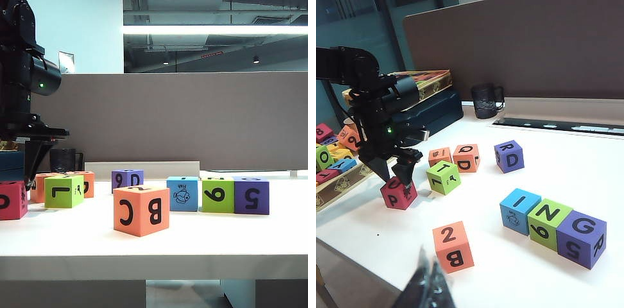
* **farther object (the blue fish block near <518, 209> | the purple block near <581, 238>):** blue fish block
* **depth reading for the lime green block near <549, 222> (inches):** 17
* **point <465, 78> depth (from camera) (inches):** 41
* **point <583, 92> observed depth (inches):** 33
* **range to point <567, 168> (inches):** 25
